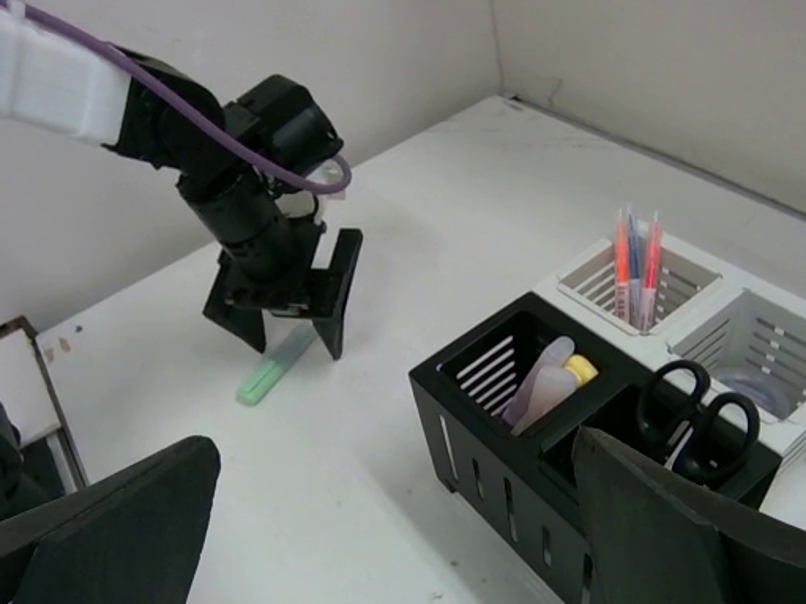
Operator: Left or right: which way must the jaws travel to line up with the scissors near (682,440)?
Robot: right
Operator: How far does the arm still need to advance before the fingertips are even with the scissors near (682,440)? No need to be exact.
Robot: 10 centimetres
